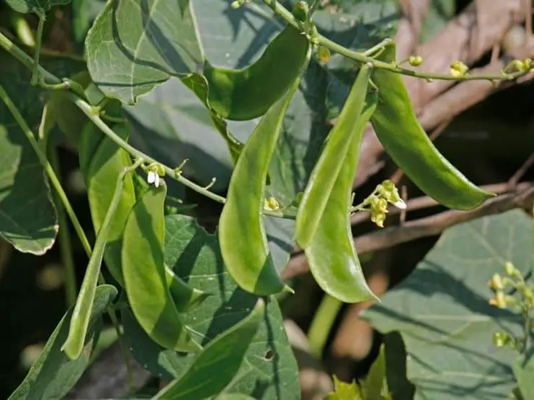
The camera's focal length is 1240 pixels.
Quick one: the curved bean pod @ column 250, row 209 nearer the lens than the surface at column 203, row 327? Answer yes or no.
Yes.
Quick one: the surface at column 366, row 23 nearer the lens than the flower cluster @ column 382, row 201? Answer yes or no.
No.
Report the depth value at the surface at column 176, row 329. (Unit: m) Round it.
0.52 meters.
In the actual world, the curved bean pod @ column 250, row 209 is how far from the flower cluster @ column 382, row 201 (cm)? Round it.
7 centimeters.
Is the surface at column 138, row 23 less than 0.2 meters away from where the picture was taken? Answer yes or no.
No.
